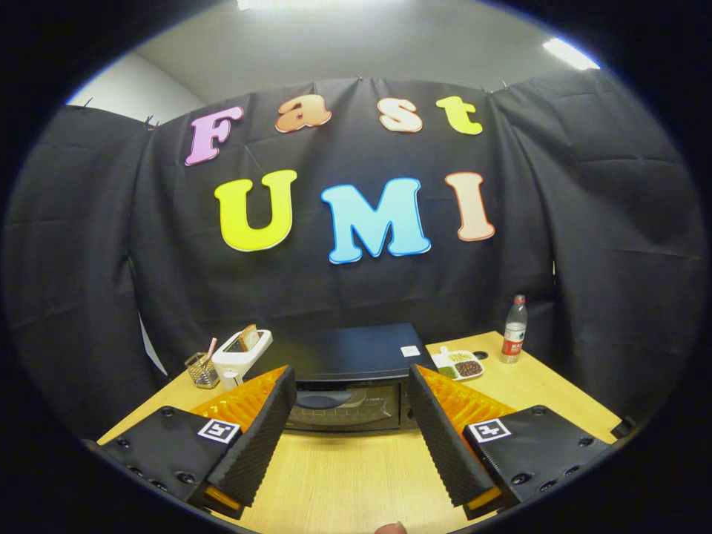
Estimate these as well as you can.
<question>The surface at (377, 256) from the surface at (363, 417), distance?</question>
<answer>Approx. 60.9 cm.</answer>
<question>How far would I have to move to get from the surface at (451, 108) to the surface at (273, 182) in a straight line?</question>
<answer>Approx. 92.0 cm.</answer>
<question>Would you say the surface at (392, 338) is behind the surface at (333, 246), depth-wise, from the camera's view? (yes/no)</question>
<answer>No.</answer>
<question>Range to the surface at (273, 182)?</question>
<answer>Approx. 80.8 cm.</answer>
